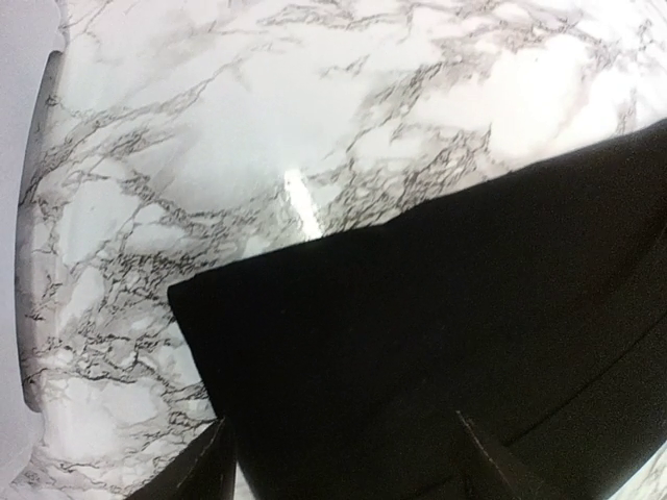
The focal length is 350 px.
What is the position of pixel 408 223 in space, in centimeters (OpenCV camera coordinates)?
(3.6, -1.8, 18.5)

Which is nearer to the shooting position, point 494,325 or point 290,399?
point 290,399

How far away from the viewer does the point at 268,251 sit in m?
0.176

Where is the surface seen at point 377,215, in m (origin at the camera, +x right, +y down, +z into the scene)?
(0.020, -0.022, 0.186)

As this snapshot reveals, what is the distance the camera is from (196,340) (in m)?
0.163

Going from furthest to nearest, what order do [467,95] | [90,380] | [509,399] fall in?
[467,95] → [509,399] → [90,380]

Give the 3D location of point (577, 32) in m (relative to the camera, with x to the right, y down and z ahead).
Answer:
(0.229, -0.216, 0.237)

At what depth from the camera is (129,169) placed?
16.8 centimetres

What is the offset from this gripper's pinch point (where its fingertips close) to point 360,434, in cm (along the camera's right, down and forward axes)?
(1.0, 4.0, 7.6)

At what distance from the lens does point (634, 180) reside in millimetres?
219

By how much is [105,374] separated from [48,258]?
75 mm

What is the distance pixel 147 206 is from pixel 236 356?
3.62 inches

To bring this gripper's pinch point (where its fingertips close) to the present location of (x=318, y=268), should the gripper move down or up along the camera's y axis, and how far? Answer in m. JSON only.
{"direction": "up", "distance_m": 0.047}

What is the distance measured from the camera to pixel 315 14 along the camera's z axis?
19.4cm

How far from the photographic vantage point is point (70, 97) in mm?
164

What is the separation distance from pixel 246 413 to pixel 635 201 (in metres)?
0.321

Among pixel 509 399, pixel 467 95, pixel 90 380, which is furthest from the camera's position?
pixel 467 95

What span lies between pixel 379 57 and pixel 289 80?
60 mm

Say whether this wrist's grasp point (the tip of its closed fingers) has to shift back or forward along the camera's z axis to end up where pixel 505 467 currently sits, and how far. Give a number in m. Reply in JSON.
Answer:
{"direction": "back", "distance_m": 0.031}

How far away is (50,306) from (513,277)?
27.1 cm

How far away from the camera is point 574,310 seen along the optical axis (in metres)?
0.197

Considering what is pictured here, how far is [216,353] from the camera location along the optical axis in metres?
0.163

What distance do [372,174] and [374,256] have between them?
4.6cm

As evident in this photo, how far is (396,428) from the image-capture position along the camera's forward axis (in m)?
0.172

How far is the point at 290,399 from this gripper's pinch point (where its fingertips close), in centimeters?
7.9

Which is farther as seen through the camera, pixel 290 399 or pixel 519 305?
pixel 519 305

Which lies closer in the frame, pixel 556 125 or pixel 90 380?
pixel 90 380
